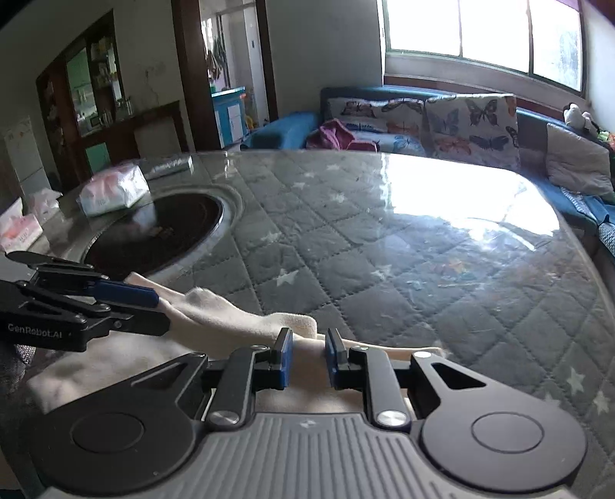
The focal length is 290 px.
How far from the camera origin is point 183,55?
175.8 cm

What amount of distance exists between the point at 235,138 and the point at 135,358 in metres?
3.519

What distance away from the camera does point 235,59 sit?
333.4cm

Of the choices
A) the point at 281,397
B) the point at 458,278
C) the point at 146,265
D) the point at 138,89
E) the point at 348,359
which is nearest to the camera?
the point at 348,359

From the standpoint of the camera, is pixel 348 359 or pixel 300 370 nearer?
pixel 348 359

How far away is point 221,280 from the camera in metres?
0.267

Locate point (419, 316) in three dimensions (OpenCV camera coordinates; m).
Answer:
(0.089, 0.040, 0.214)

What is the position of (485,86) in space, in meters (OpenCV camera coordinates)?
(1.516, -1.530, 1.721)

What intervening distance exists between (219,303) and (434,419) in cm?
18.6

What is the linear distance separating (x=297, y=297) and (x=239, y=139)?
3582 millimetres

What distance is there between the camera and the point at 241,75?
3.504 m

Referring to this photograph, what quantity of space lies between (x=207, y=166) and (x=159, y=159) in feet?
0.899

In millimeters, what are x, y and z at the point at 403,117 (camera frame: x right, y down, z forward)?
(573, -895, 1487)

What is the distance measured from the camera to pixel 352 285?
0.246 meters

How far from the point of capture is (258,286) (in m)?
0.256

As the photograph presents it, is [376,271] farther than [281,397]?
Yes

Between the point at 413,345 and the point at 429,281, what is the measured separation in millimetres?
75

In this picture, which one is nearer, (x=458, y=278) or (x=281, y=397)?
(x=281, y=397)

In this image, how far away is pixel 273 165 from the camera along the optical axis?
0.514m

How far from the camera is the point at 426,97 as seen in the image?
1.470 metres

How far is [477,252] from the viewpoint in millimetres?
267

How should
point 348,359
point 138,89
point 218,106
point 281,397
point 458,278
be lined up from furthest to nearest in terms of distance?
point 218,106, point 138,89, point 458,278, point 281,397, point 348,359

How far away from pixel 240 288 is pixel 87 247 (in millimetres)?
319
